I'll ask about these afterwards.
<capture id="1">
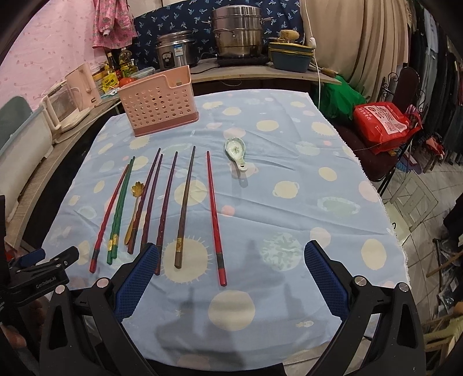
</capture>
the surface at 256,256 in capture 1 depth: 20.4 centimeters
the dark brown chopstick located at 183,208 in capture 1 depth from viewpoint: 25.3 centimeters
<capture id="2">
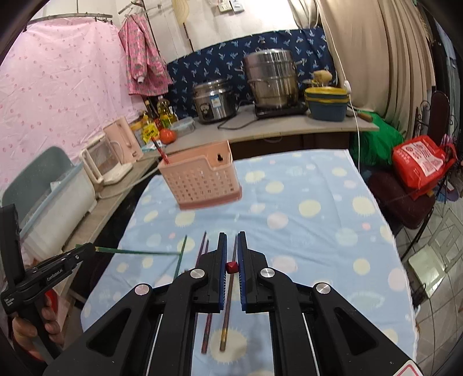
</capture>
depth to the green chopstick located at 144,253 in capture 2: 40.0 centimeters
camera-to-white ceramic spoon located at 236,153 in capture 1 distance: 32.2 centimeters
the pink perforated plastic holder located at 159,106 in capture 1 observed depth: 37.2 centimeters
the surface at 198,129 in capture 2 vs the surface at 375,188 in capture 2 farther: the surface at 198,129 in capture 2
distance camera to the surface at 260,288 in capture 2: 6.8 centimeters
